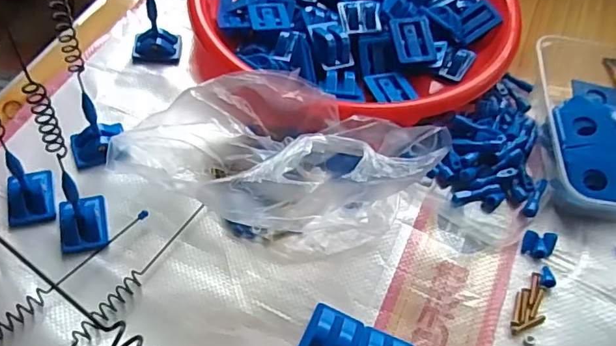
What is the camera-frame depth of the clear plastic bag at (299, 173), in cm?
38.1
